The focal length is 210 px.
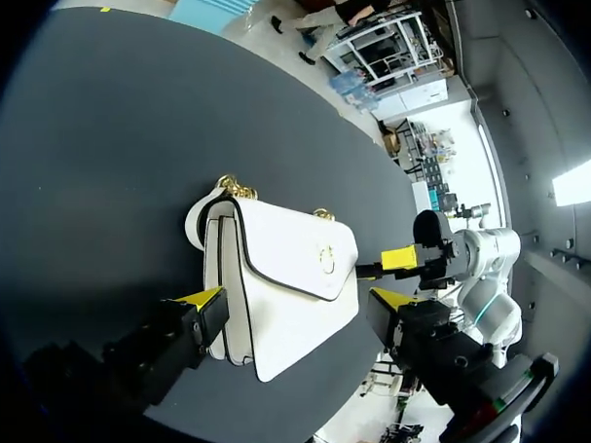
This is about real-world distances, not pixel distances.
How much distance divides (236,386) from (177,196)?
0.21 m

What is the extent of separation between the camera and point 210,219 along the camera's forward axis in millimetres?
161

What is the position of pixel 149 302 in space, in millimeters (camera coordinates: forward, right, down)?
(131, -122, 68)

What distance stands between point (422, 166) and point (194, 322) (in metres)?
5.44

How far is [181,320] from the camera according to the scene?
2.66 inches

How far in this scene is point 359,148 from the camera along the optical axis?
55.7cm

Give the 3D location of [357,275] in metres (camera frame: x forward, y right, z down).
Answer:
(0.285, 0.091, 0.078)

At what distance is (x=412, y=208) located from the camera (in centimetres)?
114.7

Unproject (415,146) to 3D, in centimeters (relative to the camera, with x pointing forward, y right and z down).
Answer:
(434.4, 303.0, -189.7)

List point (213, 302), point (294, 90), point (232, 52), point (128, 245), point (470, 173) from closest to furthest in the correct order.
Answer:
point (213, 302)
point (128, 245)
point (232, 52)
point (294, 90)
point (470, 173)

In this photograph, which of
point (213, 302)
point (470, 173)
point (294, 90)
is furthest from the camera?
point (470, 173)

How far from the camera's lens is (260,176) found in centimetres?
25.2

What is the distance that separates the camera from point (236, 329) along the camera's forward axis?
13.2cm

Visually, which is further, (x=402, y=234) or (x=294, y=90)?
(x=402, y=234)

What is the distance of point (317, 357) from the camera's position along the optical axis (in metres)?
0.27

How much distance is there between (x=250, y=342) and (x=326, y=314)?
102mm

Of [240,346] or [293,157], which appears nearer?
[240,346]

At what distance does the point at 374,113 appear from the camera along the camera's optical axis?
12.673 feet

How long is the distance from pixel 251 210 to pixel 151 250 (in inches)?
3.75

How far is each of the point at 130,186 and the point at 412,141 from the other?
18.505 feet

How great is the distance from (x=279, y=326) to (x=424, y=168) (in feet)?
17.67

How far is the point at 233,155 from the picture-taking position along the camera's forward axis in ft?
0.74

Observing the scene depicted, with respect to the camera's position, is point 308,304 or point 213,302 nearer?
point 213,302
